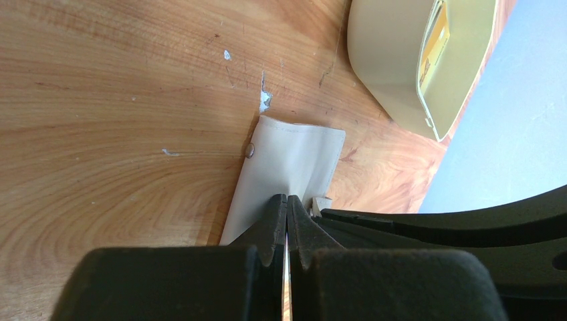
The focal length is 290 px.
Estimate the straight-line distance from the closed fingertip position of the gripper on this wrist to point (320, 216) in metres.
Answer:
0.028

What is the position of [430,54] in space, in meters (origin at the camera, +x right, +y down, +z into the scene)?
(0.119, -0.091, 0.240)

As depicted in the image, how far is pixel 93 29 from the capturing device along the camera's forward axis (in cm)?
7.0

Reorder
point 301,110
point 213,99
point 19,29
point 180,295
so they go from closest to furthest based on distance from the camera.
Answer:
point 180,295
point 19,29
point 213,99
point 301,110

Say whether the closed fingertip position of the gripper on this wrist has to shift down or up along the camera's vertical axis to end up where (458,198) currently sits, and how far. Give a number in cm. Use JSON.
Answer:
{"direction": "down", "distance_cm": 6.6}

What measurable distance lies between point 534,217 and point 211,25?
0.429 feet

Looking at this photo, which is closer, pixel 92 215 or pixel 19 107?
pixel 19 107

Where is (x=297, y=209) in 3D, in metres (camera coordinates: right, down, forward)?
(0.004, 0.019, 0.116)

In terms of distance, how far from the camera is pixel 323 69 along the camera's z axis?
15.1 centimetres

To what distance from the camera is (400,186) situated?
408 millimetres

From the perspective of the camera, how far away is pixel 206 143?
0.111m

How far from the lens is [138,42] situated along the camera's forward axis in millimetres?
79

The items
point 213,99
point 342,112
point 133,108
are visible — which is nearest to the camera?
point 133,108

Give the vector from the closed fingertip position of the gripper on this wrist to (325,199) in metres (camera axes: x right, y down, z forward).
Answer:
(0.024, 0.005, 0.036)

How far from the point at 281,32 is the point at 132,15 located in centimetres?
5.9

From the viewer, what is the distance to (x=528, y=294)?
0.079 metres

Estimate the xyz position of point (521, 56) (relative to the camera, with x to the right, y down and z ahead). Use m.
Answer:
(0.508, -0.233, 0.622)

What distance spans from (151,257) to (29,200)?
0.065 metres

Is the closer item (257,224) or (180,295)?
(180,295)

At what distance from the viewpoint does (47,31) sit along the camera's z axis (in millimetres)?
64

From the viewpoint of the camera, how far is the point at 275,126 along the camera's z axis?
12.6cm

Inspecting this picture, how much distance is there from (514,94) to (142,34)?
776 millimetres

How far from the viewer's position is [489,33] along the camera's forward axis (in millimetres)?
238

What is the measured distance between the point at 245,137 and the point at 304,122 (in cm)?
4.3

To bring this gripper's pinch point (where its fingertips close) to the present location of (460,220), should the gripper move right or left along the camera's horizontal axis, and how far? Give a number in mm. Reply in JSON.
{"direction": "right", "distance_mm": 75}

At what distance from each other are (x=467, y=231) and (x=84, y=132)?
139mm

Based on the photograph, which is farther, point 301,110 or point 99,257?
point 301,110
